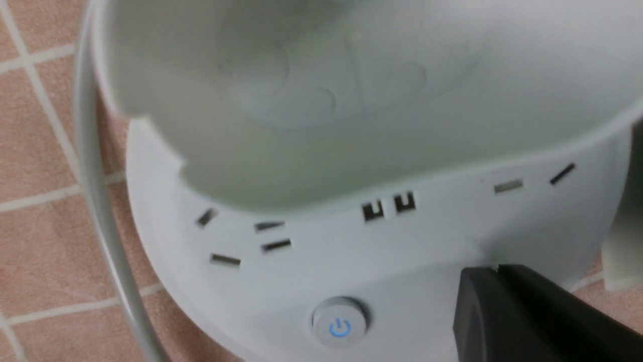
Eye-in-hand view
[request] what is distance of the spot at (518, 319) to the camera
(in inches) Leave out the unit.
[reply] 3.6
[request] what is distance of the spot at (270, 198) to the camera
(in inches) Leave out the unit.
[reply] 2.6
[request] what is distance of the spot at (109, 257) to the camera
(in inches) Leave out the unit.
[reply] 5.6
